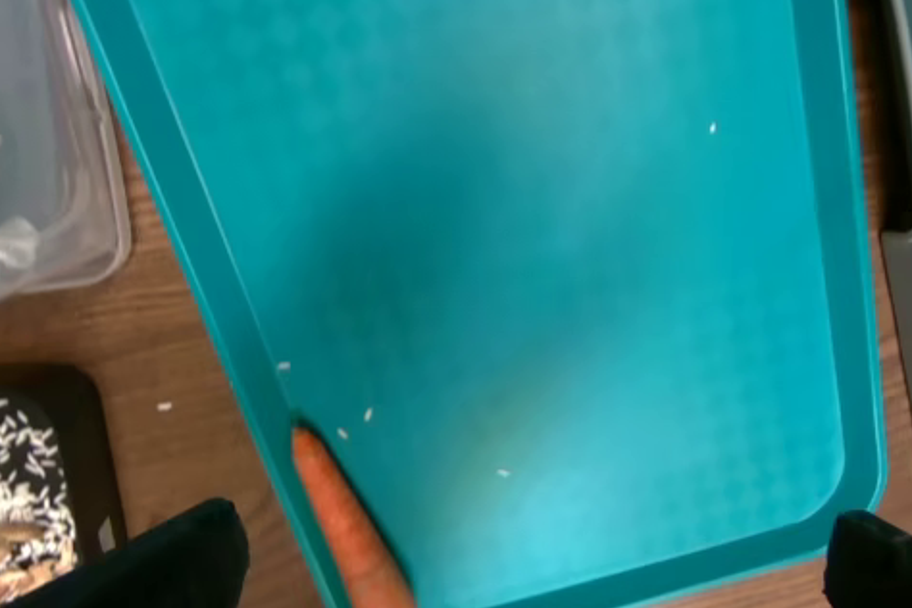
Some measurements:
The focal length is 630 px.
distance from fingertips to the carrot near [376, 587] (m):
0.25
